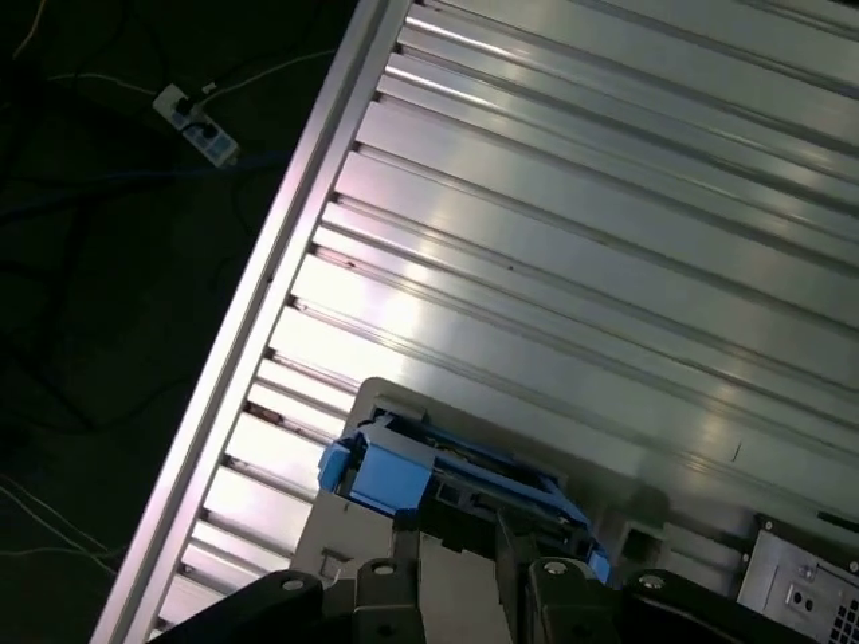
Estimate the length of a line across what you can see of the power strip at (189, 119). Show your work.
Actual size ≈ 24.2 cm
Edge pixels: (161, 93), (233, 161)
Size in pixels = √((233 − 161)² + (161 − 93)²) = 99 px
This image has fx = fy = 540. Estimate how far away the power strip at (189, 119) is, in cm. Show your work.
Distance from the camera = focal length × actual size / size in pixels = 540 × 24.2 / 99 = 132.0 cm
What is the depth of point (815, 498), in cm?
34.7
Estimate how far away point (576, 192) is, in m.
0.37
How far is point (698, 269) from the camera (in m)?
0.36
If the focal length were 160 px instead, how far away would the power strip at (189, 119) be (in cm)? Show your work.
Distance from the camera = focal length × actual size / size in pixels = 160 × 24.2 / 99 = 39.1 cm
